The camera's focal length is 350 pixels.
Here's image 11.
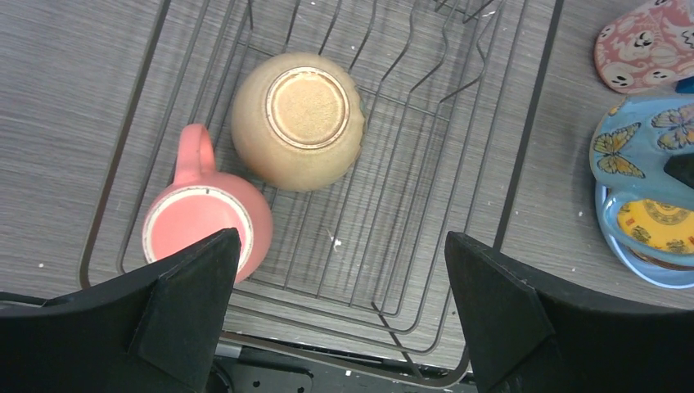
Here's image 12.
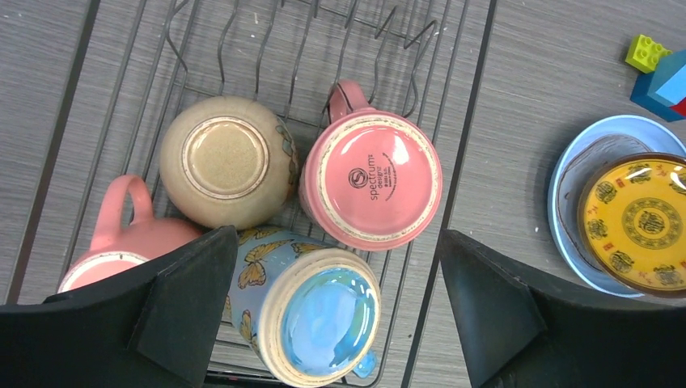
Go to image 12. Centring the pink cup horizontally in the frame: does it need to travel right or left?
right
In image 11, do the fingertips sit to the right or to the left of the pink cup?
right
